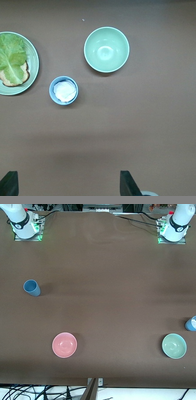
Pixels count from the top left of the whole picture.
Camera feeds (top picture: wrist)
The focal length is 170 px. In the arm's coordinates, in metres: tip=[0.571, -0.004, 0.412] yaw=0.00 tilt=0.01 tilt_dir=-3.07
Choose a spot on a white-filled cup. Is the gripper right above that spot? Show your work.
White-filled cup: pixel (63, 90)
Going straight down, the gripper lands at: (79, 116)
Error right in the image ≈ -0.045 m
Error up in the image ≈ 0.088 m
Image right, in the arm's axes = (cos(yaw), sin(yaw)) = (cos(0.00), sin(0.00)) = (1.000, 0.000)
Image up, in the arm's axes = (-sin(yaw), cos(yaw)) = (0.000, 1.000)
Move = error right * image right + error up * image up = -0.045 * (1.000, 0.000) + 0.088 * (0.000, 1.000) = (-0.045, 0.088) m
New position = tip + move = (0.571, -0.004) + (-0.045, 0.088) = (0.526, 0.084) m
Length of the move = sqrt((-0.045)^2 + 0.088^2) = 0.099 m
Lined up (within 0.02 m)? 0.099 >= 0.02, so no
